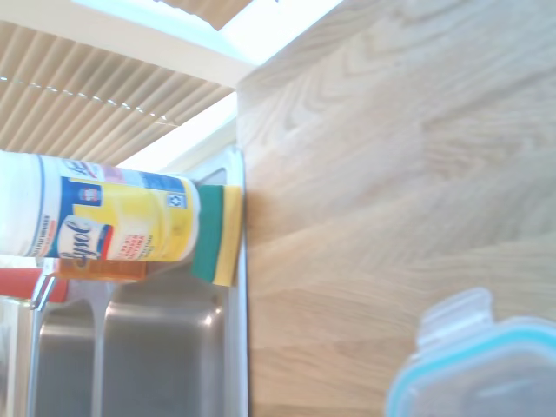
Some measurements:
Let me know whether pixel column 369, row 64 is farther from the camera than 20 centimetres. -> yes
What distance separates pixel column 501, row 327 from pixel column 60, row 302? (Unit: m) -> 0.919 metres
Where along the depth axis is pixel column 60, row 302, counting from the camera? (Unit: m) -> 1.028 metres
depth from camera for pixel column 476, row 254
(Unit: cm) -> 33.4 centimetres
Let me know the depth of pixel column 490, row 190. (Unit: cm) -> 33.2 centimetres
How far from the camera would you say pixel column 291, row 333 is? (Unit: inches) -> 18.5 inches
